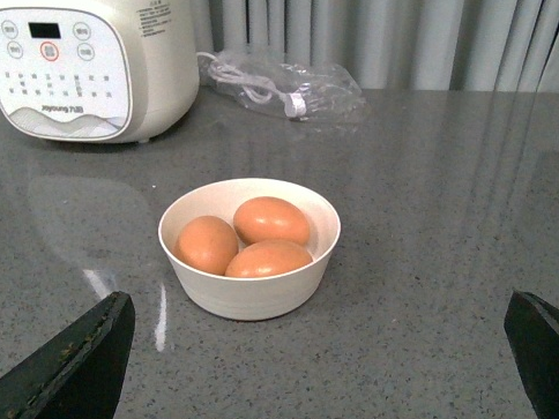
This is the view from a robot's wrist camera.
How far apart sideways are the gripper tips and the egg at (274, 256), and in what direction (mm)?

left 8 millimeters

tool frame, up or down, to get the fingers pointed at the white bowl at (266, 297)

down

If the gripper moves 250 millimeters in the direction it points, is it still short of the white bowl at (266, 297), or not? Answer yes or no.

no

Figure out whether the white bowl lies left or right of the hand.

left

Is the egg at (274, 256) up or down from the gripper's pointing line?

down

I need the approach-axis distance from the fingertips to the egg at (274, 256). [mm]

about 149 millimeters

